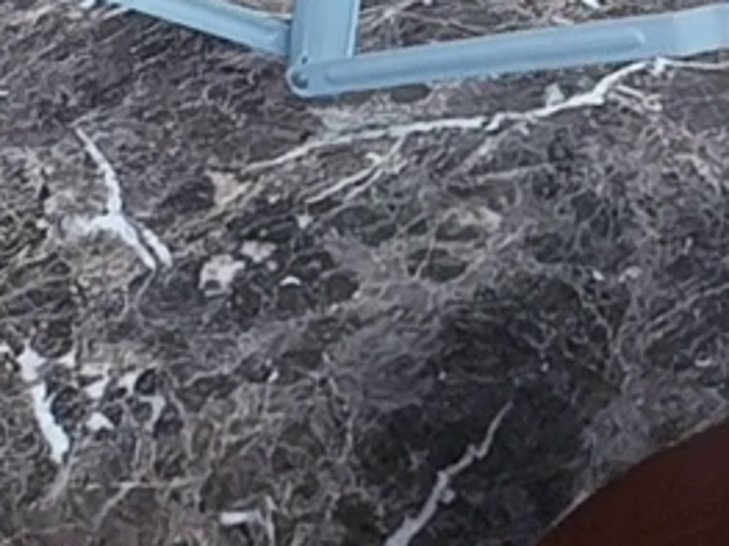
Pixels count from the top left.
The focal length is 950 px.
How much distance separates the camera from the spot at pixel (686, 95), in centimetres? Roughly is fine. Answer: 38
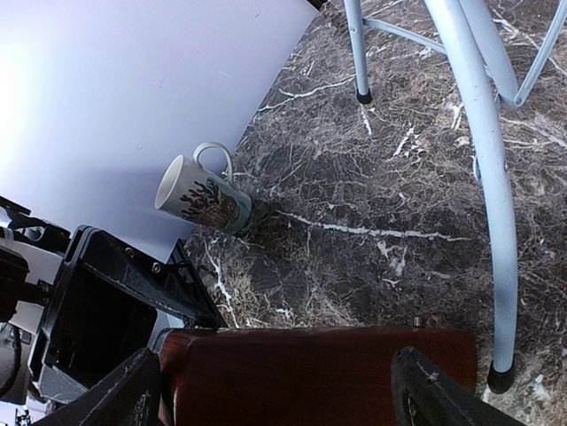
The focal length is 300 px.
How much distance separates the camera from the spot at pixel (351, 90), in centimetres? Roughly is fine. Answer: 42
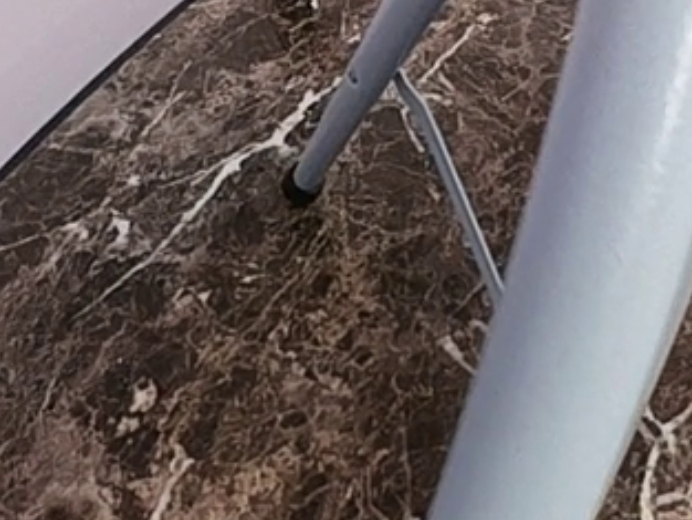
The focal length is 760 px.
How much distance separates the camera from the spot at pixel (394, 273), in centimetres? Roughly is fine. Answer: 34
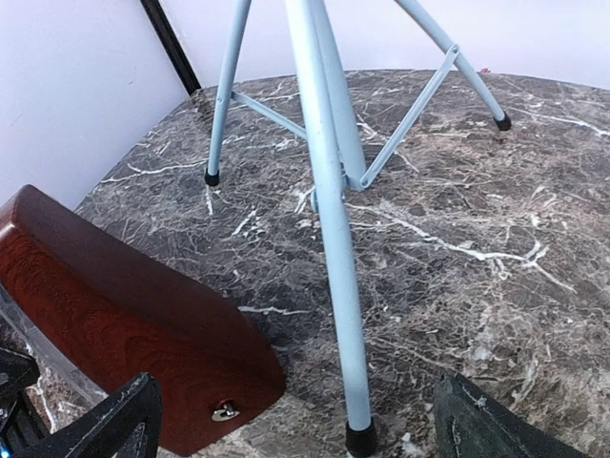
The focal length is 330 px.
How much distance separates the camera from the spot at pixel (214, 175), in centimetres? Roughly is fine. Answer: 40
